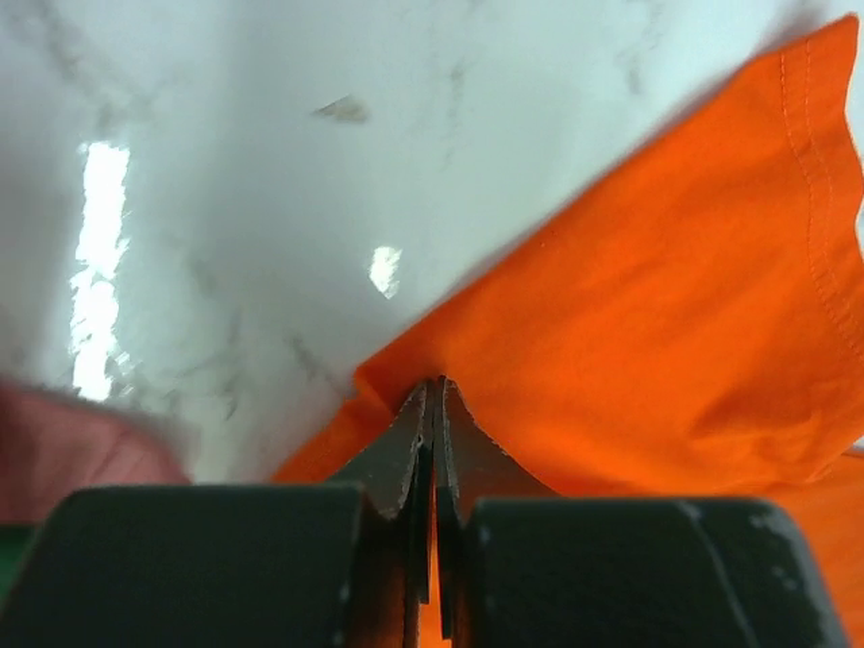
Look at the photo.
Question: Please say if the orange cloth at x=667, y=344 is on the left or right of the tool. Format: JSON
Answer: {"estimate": "right"}

